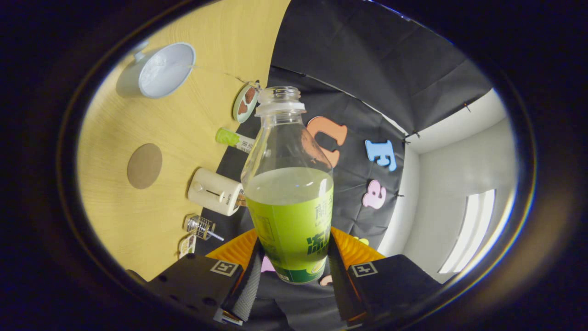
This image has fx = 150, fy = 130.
Query: how far past the bottle @ (289, 202) is the spot at (244, 131), depth-wise
Result: About 0.655 m.
Query: From this vantage point, how far off is the spot at (276, 189)?
Result: About 0.083 m.
Query: Which is the far one, the spot at (266, 123) or the small green tube @ (233, 139)?
Result: The small green tube @ (233, 139).
Query: For this image, determine the depth of the spot at (279, 79).
Result: About 0.811 m.
Query: How far away from the viewer does the spot at (389, 92) sit?
Result: About 0.828 m.
Query: closest to cam between the spot at (274, 70) and the spot at (274, 118)?
Result: The spot at (274, 118).
Query: what is distance between the bottle @ (289, 202) and the small green tube @ (233, 139)
Result: About 0.510 m.
